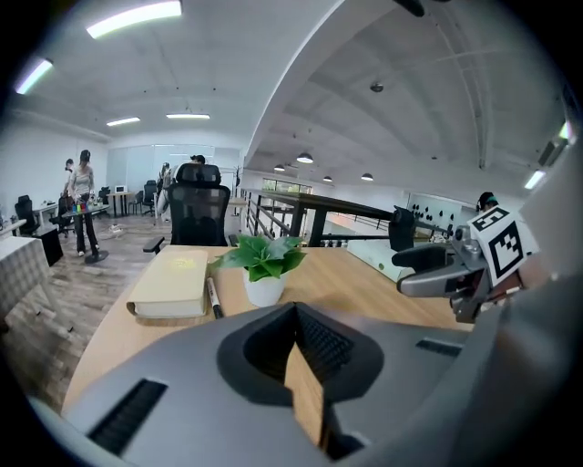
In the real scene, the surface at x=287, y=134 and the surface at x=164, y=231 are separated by 5.04 m, point to point.
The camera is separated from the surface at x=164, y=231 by 2.40 m.
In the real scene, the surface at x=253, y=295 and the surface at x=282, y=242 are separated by 0.13 m, point to point.
